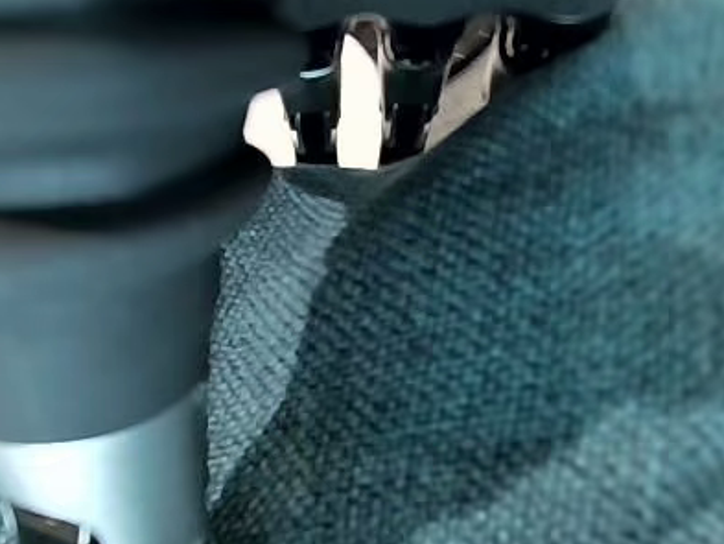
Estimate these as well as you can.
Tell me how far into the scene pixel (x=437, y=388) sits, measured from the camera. 9.0 centimetres.
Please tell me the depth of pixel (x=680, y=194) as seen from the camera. Pixel (x=680, y=194) sits about 9.6 centimetres away.
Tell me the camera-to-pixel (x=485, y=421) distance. Roughly 8.9 centimetres.
